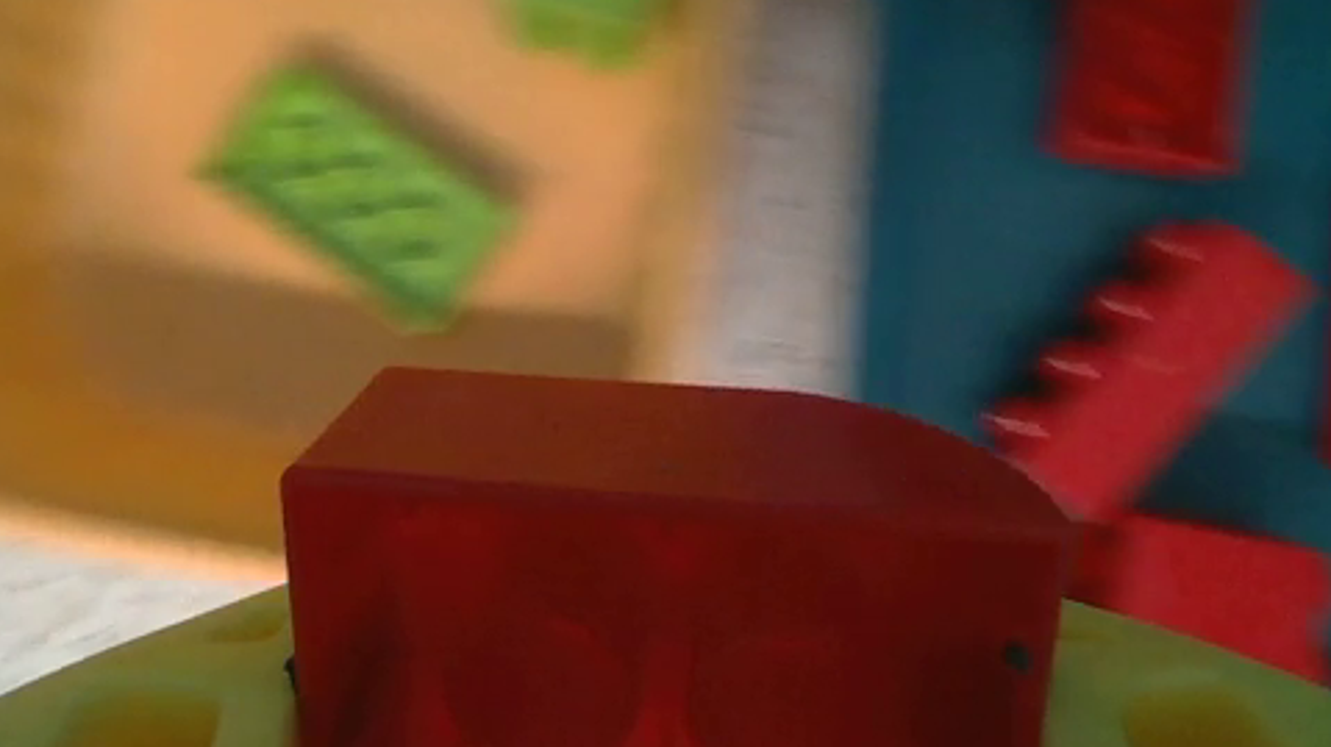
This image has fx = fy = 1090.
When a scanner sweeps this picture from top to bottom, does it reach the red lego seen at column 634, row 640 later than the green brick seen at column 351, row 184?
yes

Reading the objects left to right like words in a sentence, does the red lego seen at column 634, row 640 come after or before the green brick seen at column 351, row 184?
after

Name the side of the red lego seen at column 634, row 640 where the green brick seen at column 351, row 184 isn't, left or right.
right

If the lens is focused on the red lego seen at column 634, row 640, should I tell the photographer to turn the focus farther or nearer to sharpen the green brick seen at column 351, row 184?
farther

